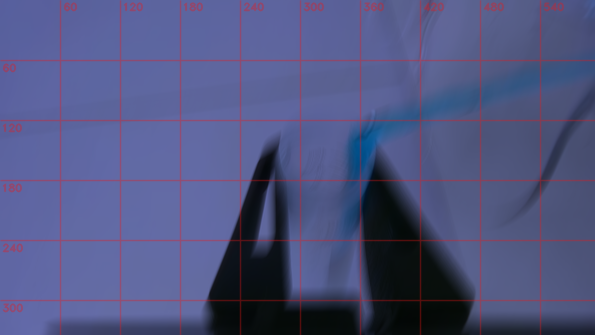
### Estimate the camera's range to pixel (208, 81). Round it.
41 cm

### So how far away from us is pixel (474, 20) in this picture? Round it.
26 cm

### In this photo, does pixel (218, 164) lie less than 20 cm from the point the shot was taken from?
No

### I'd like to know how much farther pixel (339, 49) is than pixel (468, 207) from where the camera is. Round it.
10 cm

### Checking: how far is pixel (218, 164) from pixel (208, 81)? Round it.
12 cm

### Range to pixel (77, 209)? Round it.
36 cm

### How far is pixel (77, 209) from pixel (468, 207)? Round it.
46 cm

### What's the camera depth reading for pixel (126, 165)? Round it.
38 cm

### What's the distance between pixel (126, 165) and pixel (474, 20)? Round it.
41 cm

